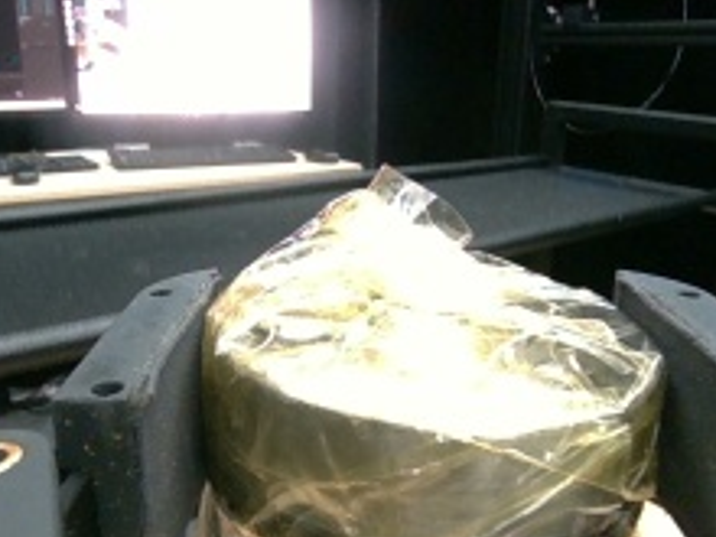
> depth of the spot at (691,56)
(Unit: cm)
127.2 centimeters
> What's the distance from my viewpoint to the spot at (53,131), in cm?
184.9 centimeters
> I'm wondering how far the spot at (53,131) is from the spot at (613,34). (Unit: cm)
138.4 centimeters
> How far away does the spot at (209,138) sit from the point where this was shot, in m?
2.072 meters
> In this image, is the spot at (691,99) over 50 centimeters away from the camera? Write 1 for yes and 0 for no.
1
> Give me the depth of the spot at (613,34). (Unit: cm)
132.9 centimeters
